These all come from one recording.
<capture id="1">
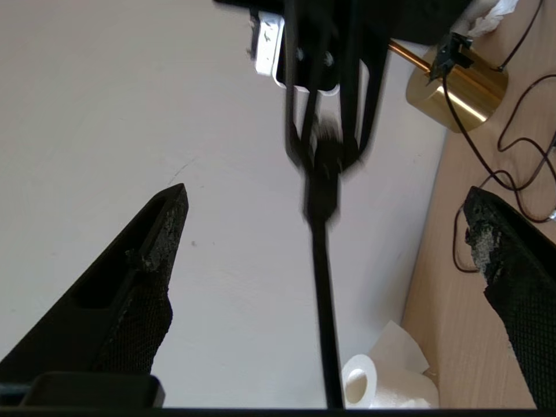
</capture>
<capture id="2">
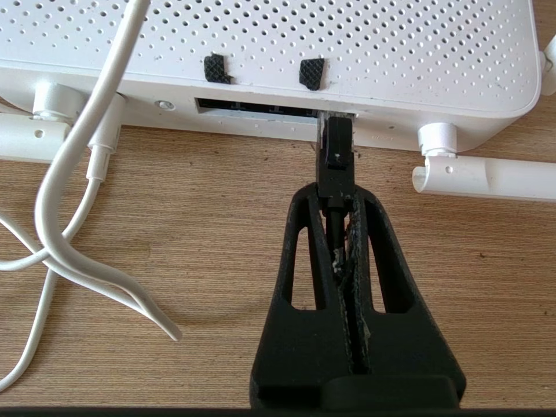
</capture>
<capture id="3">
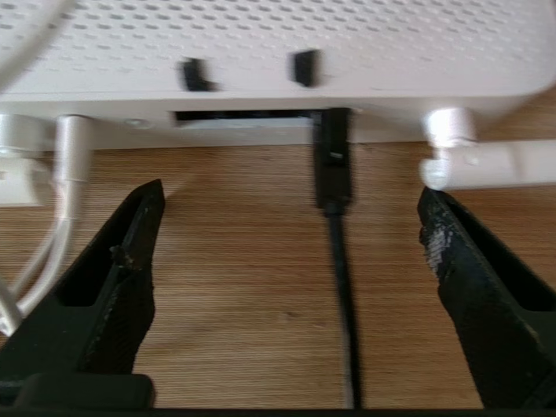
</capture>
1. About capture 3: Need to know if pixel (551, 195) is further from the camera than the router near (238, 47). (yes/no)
yes
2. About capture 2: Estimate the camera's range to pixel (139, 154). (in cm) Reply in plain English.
The range from the camera to pixel (139, 154) is 15.1 centimeters.
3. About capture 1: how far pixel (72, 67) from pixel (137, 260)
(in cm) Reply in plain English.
The 3D distance between pixel (72, 67) and pixel (137, 260) comes to 50.8 centimeters.
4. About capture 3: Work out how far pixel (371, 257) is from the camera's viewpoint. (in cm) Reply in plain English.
The image puts pixel (371, 257) at a depth of 13.5 centimeters.
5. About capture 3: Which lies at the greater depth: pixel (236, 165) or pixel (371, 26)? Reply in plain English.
Between pixel (236, 165) and pixel (371, 26), the more distant from the lens is pixel (236, 165).
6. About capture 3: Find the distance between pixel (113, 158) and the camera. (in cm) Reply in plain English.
The camera is separated from pixel (113, 158) by 13.1 centimeters.
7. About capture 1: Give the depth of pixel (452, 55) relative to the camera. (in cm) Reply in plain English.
The camera is separated from pixel (452, 55) by 54.4 centimeters.
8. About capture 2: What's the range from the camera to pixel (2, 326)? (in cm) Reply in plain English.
Measured from the camera, pixel (2, 326) is 13.3 centimeters away.
